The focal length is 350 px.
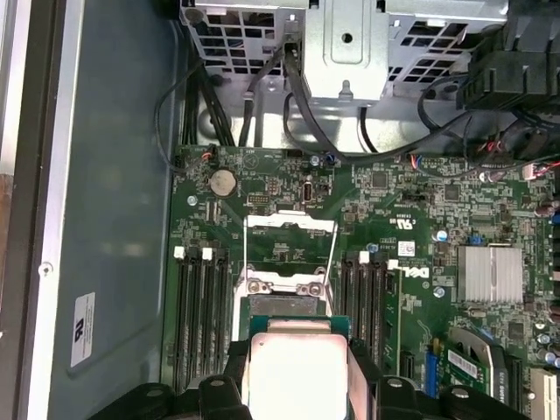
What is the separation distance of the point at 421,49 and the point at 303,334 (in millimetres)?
207

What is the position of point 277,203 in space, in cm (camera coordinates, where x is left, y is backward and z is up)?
(0.0, -27.2, 0.8)

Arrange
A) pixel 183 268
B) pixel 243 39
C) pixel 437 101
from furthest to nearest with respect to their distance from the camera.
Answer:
pixel 437 101
pixel 183 268
pixel 243 39

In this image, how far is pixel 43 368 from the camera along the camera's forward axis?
117 mm

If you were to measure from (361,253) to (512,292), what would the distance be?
118 mm

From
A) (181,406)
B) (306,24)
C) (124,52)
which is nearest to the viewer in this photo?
(181,406)

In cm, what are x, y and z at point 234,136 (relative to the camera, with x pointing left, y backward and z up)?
(3.7, -29.2, 6.5)

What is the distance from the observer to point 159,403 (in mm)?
97

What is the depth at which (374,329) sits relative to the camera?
0.264m

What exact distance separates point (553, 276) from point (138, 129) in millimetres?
321

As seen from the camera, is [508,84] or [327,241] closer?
[508,84]

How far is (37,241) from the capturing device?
0.119m

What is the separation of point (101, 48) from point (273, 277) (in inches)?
7.01

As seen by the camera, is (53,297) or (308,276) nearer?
(53,297)

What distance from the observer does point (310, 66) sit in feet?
0.643

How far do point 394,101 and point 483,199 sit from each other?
10.8 centimetres

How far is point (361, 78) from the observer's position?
0.196 m

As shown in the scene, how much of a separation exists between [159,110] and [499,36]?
0.221 meters

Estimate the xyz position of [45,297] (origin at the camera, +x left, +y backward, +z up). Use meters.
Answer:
(0.080, -0.118, -0.029)

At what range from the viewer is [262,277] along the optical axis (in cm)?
26.0

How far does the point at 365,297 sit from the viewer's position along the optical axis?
264mm

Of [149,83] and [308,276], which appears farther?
[308,276]

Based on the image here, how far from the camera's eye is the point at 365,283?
26.4cm
